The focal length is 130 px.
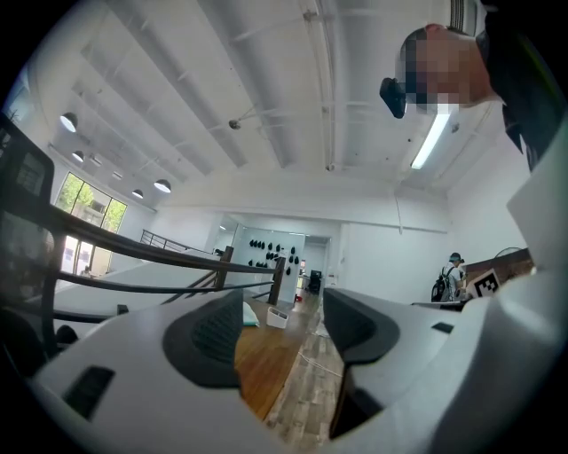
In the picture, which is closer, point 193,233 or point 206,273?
point 206,273

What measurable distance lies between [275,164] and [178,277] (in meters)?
3.318

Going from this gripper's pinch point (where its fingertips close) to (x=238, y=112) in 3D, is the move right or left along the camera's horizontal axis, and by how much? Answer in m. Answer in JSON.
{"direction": "left", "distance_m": 0.959}

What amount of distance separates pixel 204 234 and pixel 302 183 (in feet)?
9.916

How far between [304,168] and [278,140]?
0.939 m

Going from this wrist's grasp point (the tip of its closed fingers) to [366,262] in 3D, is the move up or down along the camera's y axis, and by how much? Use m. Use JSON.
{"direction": "down", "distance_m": 0.623}

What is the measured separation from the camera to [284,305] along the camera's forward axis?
3.448 m

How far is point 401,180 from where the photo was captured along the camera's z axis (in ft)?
7.493

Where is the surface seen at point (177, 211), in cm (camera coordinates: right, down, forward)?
(-414.2, -49.5, 431.0)

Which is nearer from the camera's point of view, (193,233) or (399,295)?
(399,295)

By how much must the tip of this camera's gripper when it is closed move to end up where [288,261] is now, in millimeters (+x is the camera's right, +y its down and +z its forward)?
(139, 1191, 4266)

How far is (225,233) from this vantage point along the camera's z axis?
491.4cm

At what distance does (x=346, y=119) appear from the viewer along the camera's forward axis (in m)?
1.701

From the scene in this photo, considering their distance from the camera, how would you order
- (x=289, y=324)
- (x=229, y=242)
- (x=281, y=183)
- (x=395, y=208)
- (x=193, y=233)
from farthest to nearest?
(x=229, y=242) > (x=193, y=233) > (x=281, y=183) > (x=395, y=208) > (x=289, y=324)

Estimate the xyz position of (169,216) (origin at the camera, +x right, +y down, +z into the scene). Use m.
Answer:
(-4.664, -0.303, 4.389)

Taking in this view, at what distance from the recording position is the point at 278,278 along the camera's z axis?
93.62 inches

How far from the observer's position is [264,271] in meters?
1.801

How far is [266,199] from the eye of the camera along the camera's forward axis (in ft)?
10.264

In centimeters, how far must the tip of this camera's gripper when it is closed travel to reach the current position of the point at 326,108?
259.8

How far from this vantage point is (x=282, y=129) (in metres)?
2.439

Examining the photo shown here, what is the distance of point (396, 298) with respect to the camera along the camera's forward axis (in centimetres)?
172.5

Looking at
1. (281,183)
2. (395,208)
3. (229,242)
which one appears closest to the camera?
(395,208)

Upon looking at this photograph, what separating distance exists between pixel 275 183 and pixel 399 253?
10.124ft

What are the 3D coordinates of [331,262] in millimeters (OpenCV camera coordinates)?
(1336, 1104, 3591)

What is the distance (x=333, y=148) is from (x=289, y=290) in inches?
160.05

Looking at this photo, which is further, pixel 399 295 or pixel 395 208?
pixel 395 208

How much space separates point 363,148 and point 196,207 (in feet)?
15.782
